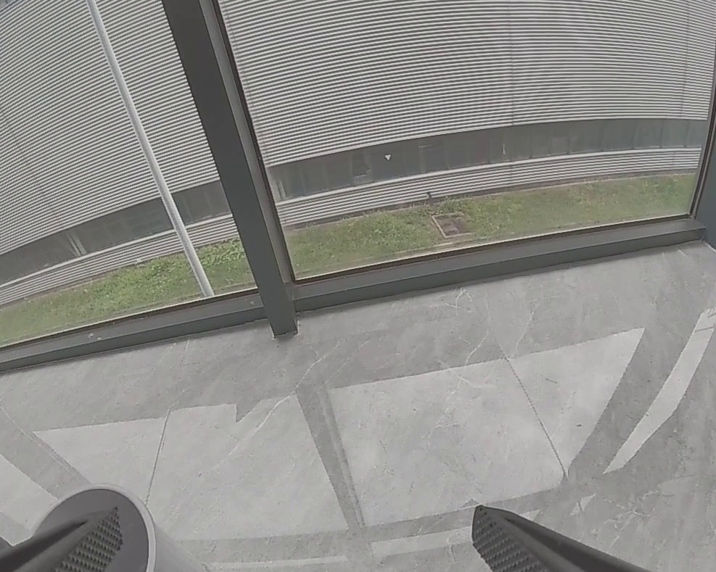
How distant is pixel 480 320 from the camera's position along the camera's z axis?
3.055 ft

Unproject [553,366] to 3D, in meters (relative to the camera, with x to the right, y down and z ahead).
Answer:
(0.435, 0.167, 0.787)

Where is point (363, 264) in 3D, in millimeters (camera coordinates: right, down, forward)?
(17, -60, 1070)

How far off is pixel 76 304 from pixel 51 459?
49.4 cm

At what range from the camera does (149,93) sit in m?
0.706

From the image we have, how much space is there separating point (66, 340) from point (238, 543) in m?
0.922

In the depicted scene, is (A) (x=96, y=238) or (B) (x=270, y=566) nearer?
(B) (x=270, y=566)

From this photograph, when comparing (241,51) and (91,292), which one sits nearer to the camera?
(241,51)

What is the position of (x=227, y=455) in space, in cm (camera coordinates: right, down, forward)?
(-25.9, 34.5, 68.2)

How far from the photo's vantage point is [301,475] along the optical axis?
0.640 m

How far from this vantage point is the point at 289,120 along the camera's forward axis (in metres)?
0.791

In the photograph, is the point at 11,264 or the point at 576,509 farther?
the point at 11,264

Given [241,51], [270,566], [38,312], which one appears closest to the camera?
[270,566]

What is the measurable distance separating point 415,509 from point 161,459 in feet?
1.748

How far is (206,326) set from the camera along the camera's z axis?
3.288 ft

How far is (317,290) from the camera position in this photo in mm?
1023

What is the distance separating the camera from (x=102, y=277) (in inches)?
36.67

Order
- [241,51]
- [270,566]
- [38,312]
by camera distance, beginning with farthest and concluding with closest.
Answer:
[38,312], [241,51], [270,566]

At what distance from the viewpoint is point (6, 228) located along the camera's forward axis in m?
0.771

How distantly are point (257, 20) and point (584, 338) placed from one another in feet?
3.252

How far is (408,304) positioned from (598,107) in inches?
29.07

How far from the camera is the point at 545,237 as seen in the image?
3.639ft

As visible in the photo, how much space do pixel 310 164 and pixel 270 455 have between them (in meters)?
0.651
